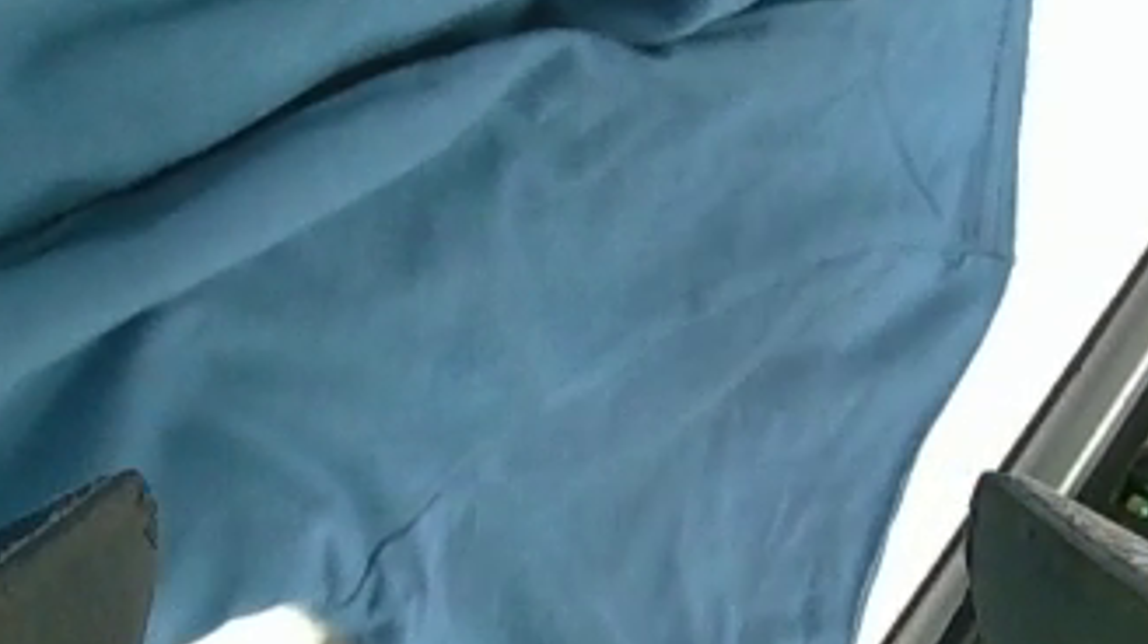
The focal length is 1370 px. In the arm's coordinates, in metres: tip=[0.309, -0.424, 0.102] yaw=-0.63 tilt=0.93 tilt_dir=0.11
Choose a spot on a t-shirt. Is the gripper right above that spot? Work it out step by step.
T-shirt: at (320, 12)
Where the gripper would land: (183, 352)
Gap right in the picture ≈ 0.027 m
Gap up in the picture ≈ 0.048 m
Picture right, in the arm's axes = (cos(yaw), sin(yaw)) = (cos(-0.63), sin(-0.63)) = (0.808, -0.589)
Picture up, in the arm's axes = (-sin(yaw), cos(yaw)) = (0.589, 0.808)
Move = gap right × picture right + gap up × picture up = 0.027 × (0.808, -0.589) + 0.048 × (0.589, 0.808) = (0.050, 0.023) m
Goal = tip + move = (0.309, -0.424) + (0.050, 0.023) = (0.359, -0.401) m
Length of the move = √(0.050² + 0.023²) = 0.055 m
Lined up (within 0.02 m)? 0.055 ≥ 0.02, so no
